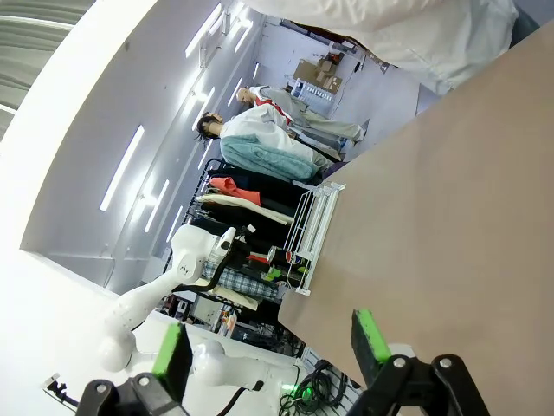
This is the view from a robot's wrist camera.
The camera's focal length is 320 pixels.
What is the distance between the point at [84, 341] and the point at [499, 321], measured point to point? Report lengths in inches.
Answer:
55.3 inches
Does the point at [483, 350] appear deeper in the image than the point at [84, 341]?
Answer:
nope
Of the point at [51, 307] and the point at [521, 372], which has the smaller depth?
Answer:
the point at [521, 372]
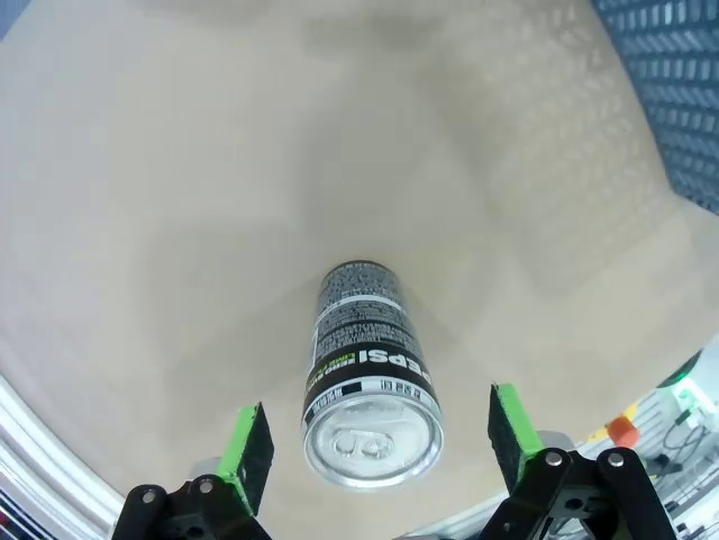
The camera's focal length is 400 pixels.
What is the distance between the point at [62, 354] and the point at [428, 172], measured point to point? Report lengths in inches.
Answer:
12.9 inches
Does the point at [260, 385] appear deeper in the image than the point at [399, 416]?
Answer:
yep
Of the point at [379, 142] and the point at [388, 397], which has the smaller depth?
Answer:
the point at [388, 397]
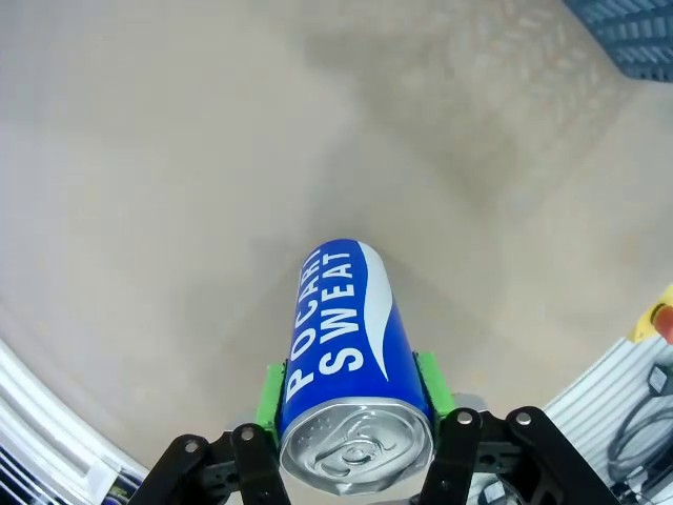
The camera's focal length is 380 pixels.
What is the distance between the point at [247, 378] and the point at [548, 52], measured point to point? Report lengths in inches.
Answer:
12.2 inches
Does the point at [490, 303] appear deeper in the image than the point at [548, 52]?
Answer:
yep
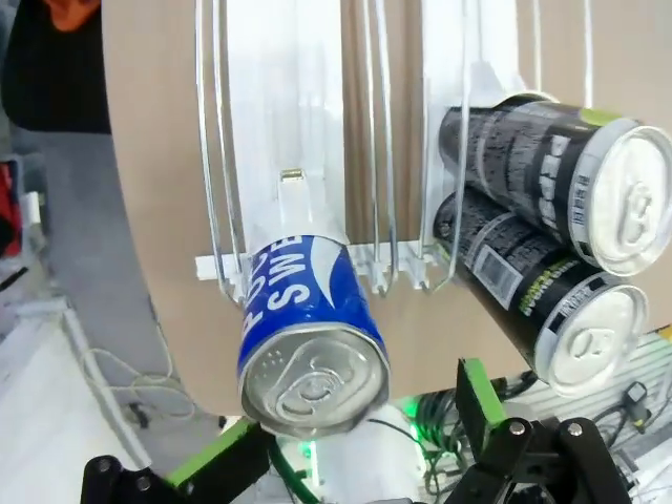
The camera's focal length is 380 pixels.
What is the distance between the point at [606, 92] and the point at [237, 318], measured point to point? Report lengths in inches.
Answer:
13.1 inches
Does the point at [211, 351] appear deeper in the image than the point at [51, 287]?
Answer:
nope
